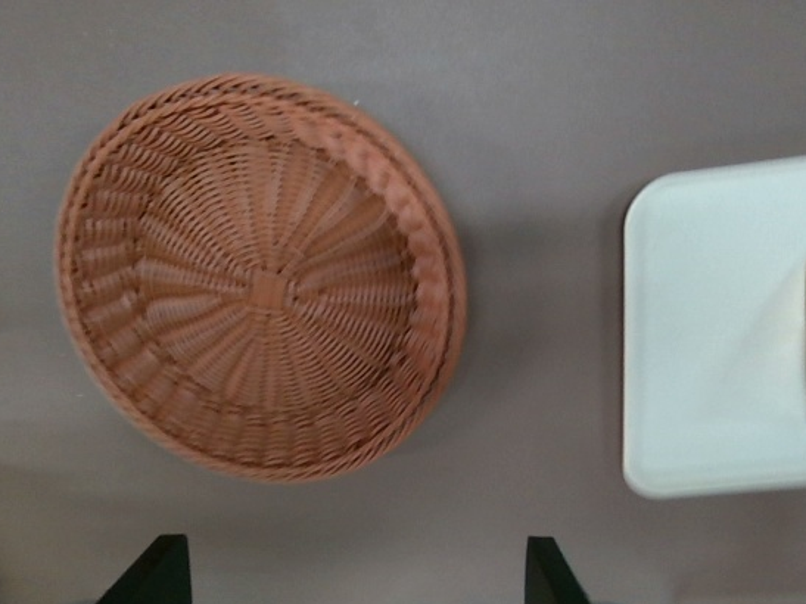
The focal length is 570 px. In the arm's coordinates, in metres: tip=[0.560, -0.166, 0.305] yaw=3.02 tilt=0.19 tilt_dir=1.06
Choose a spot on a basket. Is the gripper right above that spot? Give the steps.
Basket: pixel (263, 280)
Spot straight below the gripper: (413, 303)
Offset right in the picture ≈ -0.116 m
Offset up in the picture ≈ 0.016 m
Picture right, in the arm's axes = (cos(yaw), sin(yaw)) = (cos(3.02), sin(3.02)) = (-0.993, 0.121)
Picture up, in the arm's axes = (-sin(yaw), cos(yaw)) = (-0.121, -0.993)
Move = offset right · picture right + offset up · picture up = -0.116 · (-0.993, 0.121) + 0.016 · (-0.121, -0.993) = (0.113, -0.030) m
Goal = tip + move = (0.560, -0.166) + (0.113, -0.030) = (0.673, -0.196) m
Distance to move = √(0.113² + (-0.030)²) = 0.117 m
Lined up (within 0.02 m)? 0.117 ≥ 0.02, so no
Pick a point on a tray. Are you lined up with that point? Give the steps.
Tray: pixel (710, 339)
Spot straight below the gripper: (413, 303)
Offset right in the picture ≈ 0.233 m
Offset up in the picture ≈ -0.032 m
Picture right, in the arm's axes = (cos(yaw), sin(yaw)) = (cos(3.02), sin(3.02)) = (-0.993, 0.121)
Picture up, in the arm's axes = (-sin(yaw), cos(yaw)) = (-0.121, -0.993)
Move = offset right · picture right + offset up · picture up = 0.233 · (-0.993, 0.121) + (-0.032) · (-0.121, -0.993) = (-0.227, 0.060) m
Goal = tip + move = (0.560, -0.166) + (-0.227, 0.060) = (0.333, -0.106) m
Distance to move = √((-0.227)² + 0.060²) = 0.235 m
Lined up (within 0.02 m)? 0.235 ≥ 0.02, so no
